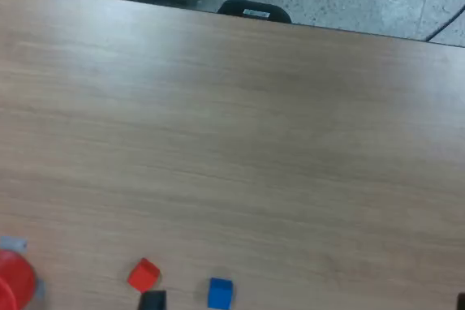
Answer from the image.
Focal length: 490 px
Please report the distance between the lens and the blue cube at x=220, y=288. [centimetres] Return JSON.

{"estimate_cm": 57.2}

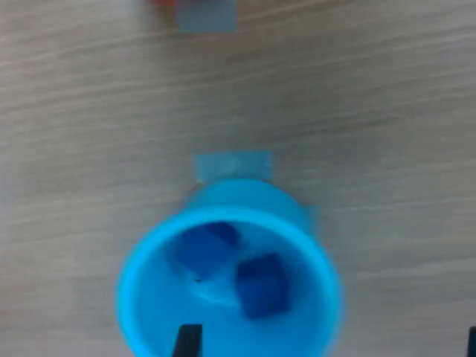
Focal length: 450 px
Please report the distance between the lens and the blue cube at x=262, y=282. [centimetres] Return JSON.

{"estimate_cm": 25.0}

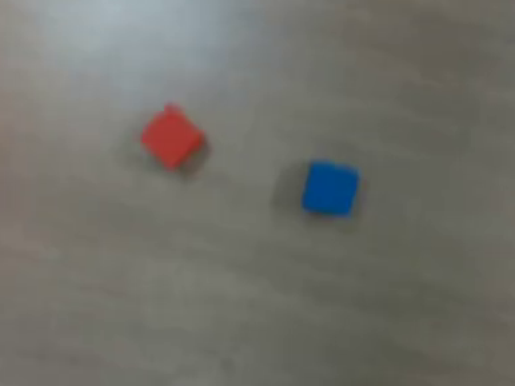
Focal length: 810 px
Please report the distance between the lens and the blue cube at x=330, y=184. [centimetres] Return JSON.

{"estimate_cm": 43.8}

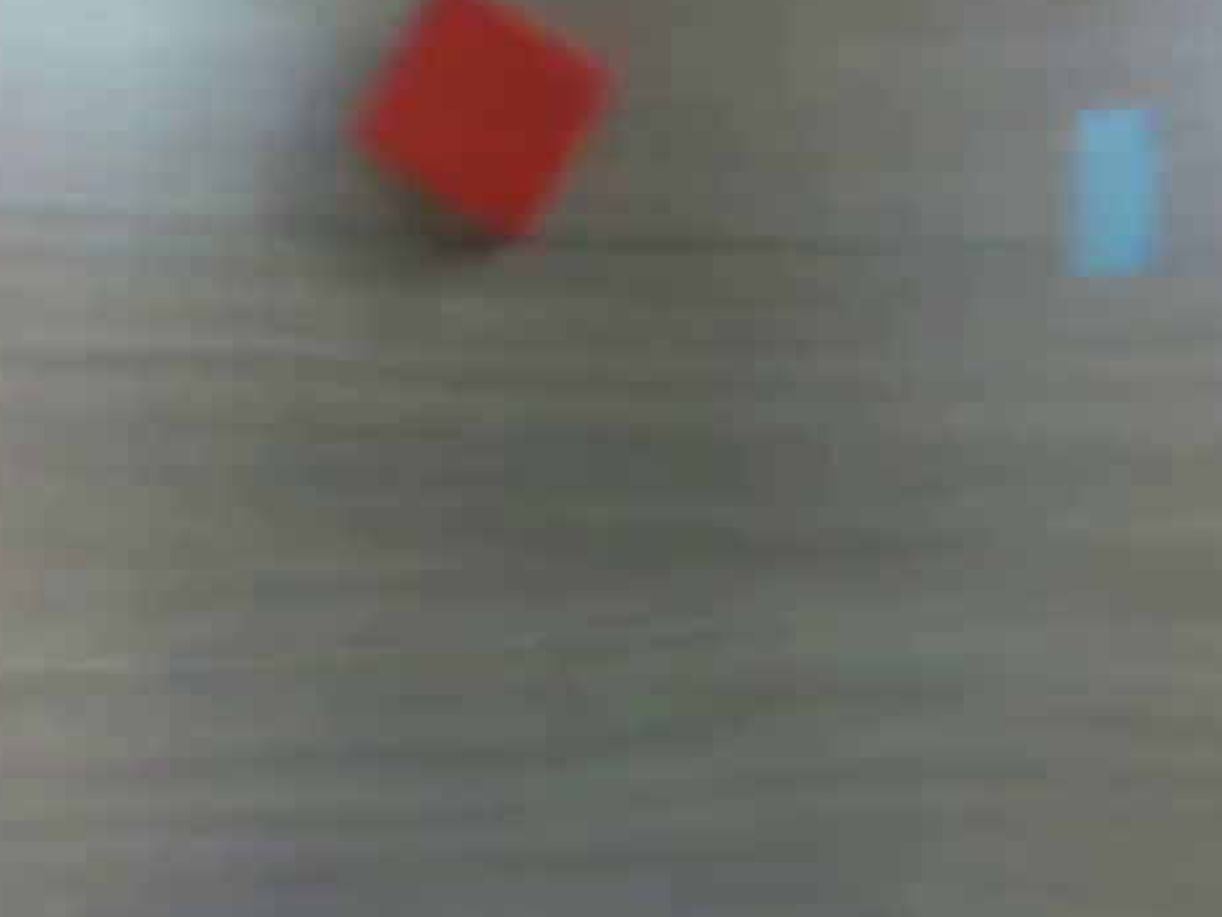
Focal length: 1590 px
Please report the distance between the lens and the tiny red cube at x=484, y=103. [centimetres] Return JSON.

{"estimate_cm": 20.8}

